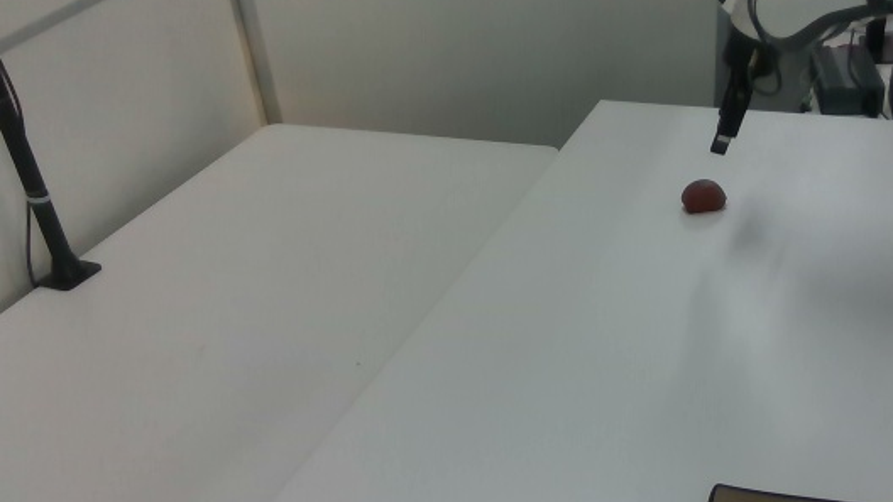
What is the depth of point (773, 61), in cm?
134.3
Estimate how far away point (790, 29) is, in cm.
115.6
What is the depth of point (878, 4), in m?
1.085
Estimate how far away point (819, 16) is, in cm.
113.1
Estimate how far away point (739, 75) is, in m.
1.355
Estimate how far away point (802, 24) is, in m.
1.146
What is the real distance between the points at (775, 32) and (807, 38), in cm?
3.7
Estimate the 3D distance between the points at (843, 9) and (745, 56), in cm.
23.2
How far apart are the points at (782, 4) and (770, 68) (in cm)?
20.6
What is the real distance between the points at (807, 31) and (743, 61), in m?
0.195
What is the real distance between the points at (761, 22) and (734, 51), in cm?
16.4
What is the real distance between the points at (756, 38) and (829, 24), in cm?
18.2
